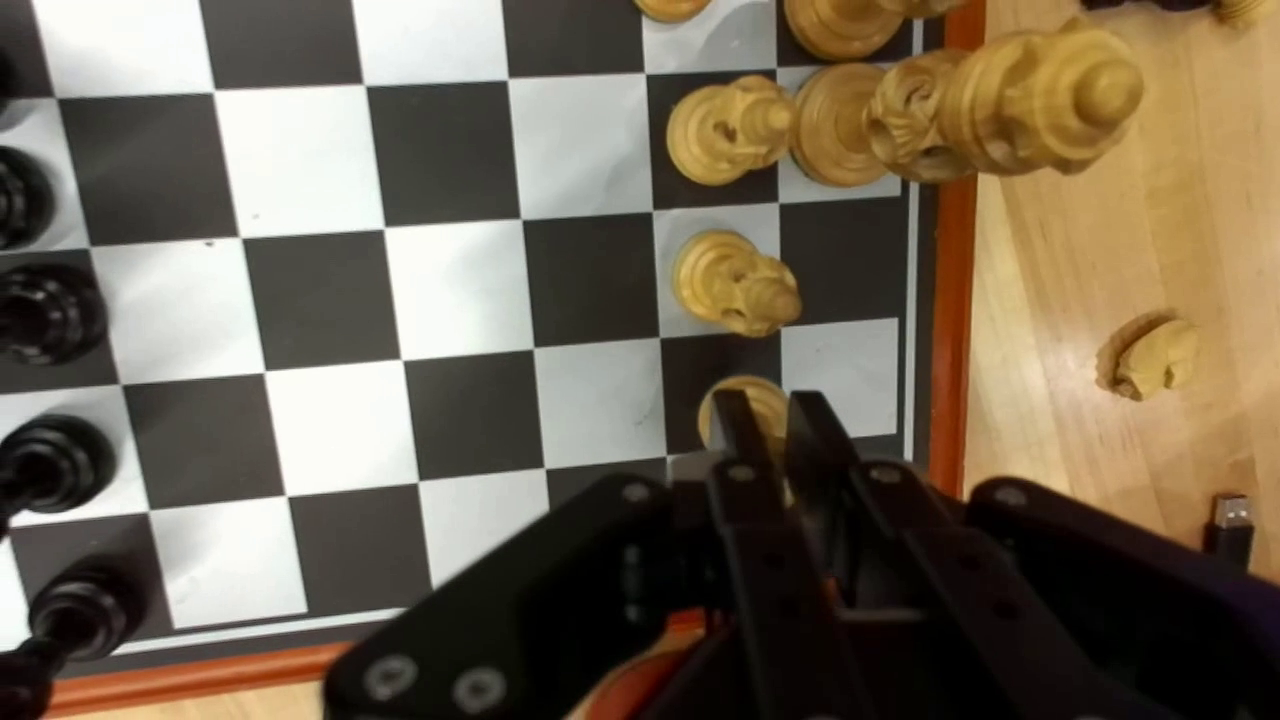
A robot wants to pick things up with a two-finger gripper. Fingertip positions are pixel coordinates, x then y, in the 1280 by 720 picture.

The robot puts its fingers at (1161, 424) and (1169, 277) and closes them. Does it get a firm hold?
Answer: Yes

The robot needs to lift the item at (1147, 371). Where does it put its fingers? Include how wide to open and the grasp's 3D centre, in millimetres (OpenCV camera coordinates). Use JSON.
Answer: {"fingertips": [[1139, 299], [1157, 411]], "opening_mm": 47, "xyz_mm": [195, -2, 282]}

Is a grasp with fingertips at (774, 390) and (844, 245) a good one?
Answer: No

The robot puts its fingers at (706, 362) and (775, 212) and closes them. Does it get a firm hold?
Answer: Yes

